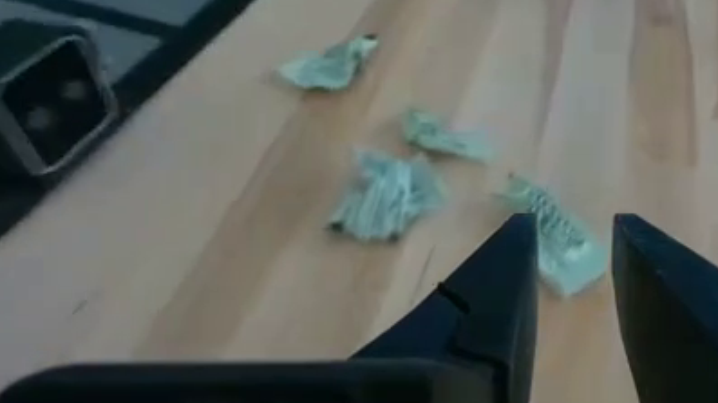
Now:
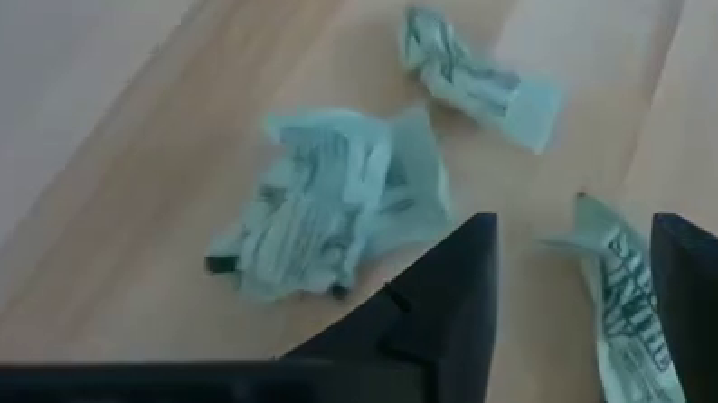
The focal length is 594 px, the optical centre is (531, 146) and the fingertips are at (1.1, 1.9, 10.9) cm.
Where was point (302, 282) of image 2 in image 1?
[381, 228]
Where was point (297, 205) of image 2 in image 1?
[377, 187]
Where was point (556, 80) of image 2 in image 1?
[488, 136]
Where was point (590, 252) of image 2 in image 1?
[519, 199]
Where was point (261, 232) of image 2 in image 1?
[357, 206]
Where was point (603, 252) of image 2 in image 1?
[525, 197]
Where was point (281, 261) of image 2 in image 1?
[370, 217]
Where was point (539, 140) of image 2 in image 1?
[486, 158]
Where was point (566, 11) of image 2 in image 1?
[488, 105]
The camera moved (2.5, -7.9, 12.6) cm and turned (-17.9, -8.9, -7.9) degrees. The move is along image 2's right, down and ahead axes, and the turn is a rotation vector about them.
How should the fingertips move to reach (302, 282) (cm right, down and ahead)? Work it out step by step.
Same point in image 1: (381, 228)
Lens distortion: small
Without the rotation = (381, 228) rotated by (17.9, 8.9, 7.9) degrees = (479, 26)
Shift in y = 26 − 282 = -256 px
Pixels from centre = 26 − 146 = -120 px
Depth = (focal length × move down − pixels from centre × move ahead) ÷ shift = (594 × (-7.9) − (-120) × 12.6) ÷ (-256) = (-4692.6 − (-1512)) ÷ (-256) = -3180.6 ÷ (-256) = 12.4 cm
Right of the camera = (x − centre x) × depth ÷ focal length = (302 − 531) × 12.4 ÷ 594 = -4.8 cm
Down from the camera = (y − centre y) × depth ÷ focal length = (282 − 146) × 12.4 ÷ 594 = 2.8 cm
Offset = (right, down, depth) − fingertips = (-4.8, 2.8, 12.4) − (1.1, 1.9, 10.9) = (-5.9, 0.9, 1.5) cm
Would closing now pinch that exact spot? no
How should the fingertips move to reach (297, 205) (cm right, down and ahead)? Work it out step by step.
Same point in image 1: (377, 187)
Lens distortion: small
Without the rotation = (377, 187) rotated by (17.9, 8.9, 7.9) degrees = (478, -15)
Shift in y = -15 − 205 = -220 px
Pixels from centre = -15 − 146 = -161 px
Depth = (focal length × move down − pixels from centre × move ahead) ÷ shift = (594 × (-7.9) − (-161) × 12.6) ÷ (-220) = (-4692.6 − (-2028.6)) ÷ (-220) = -2664 ÷ (-220) = 12.1 cm
Right of the camera = (x − centre x) × depth ÷ focal length = (297 − 531) × 12.1 ÷ 594 = -4.8 cm
Down from the camera = (y − centre y) × depth ÷ focal length = (205 − 146) × 12.1 ÷ 594 = 1.2 cm
Offset = (right, down, depth) − fingertips = (-4.8, 1.2, 12.1) − (1.1, 1.9, 10.9) = (-5.9, -0.7, 1.2) cm
Would closing now pinch that exact spot? no
